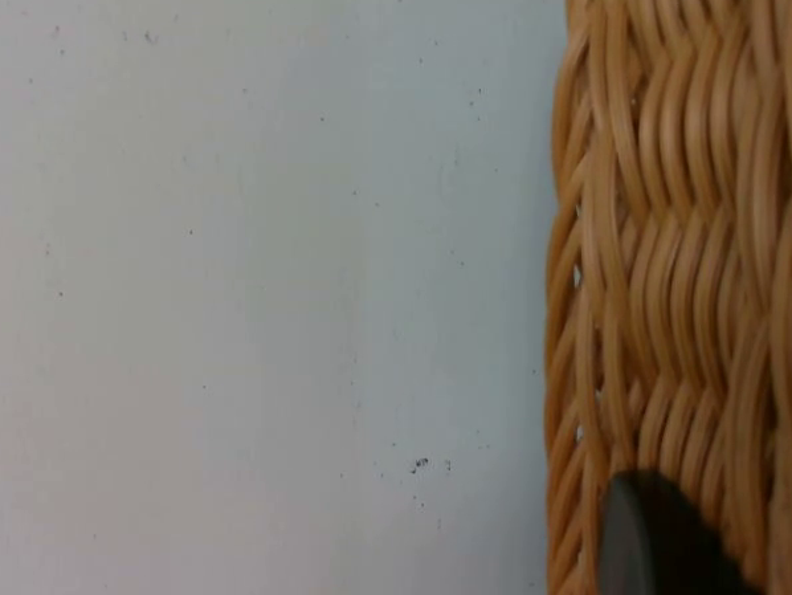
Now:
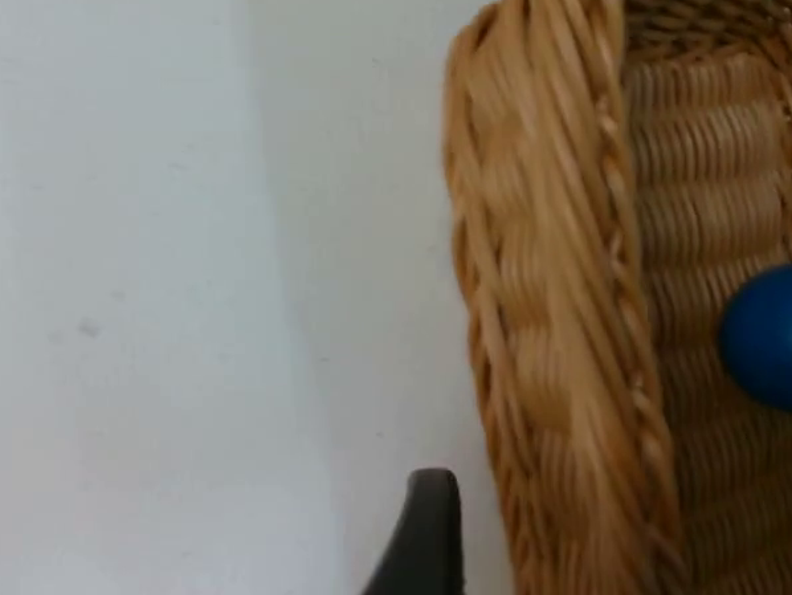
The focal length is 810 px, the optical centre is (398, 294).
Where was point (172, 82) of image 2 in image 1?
out of view
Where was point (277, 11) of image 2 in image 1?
out of view
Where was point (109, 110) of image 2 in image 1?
out of view
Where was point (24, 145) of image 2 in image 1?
out of view
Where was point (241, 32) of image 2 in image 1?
out of view
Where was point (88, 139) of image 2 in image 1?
out of view
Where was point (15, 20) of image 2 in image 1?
out of view
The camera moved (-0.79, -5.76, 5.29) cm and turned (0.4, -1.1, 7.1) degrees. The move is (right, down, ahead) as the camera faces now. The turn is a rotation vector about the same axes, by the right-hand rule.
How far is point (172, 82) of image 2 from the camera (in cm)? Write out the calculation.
Match in image 1: out of view, so can't triangulate
Estimated depth: about 17.4 cm
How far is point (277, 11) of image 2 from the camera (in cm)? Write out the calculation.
Match in image 1: out of view, so can't triangulate
Estimated depth: about 19.0 cm
